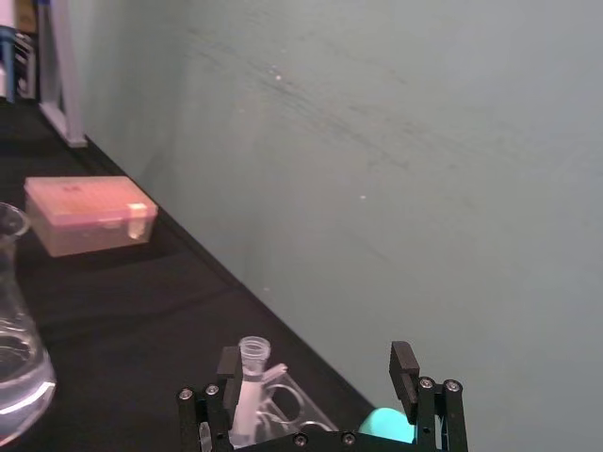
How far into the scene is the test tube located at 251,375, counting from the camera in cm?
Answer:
22.9
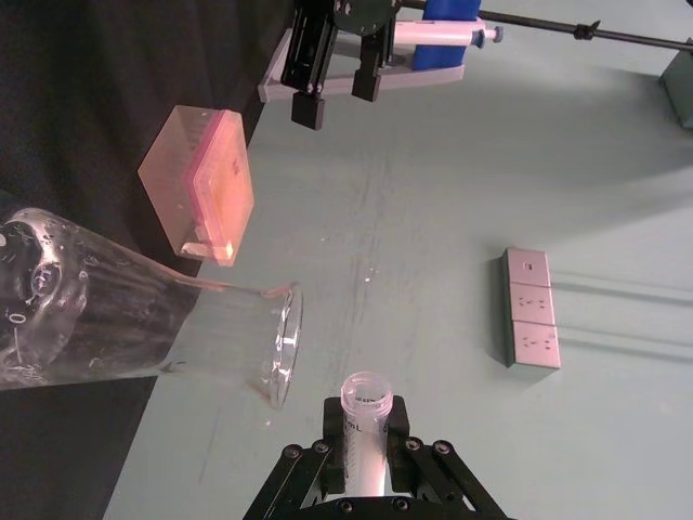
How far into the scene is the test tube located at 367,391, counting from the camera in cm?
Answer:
15.2
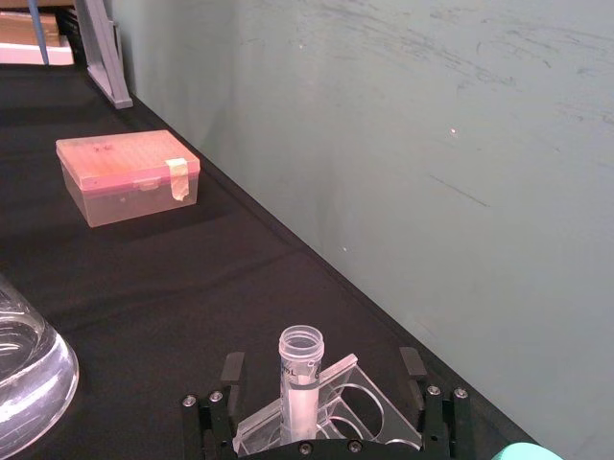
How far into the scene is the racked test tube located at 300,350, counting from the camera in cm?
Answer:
15.1
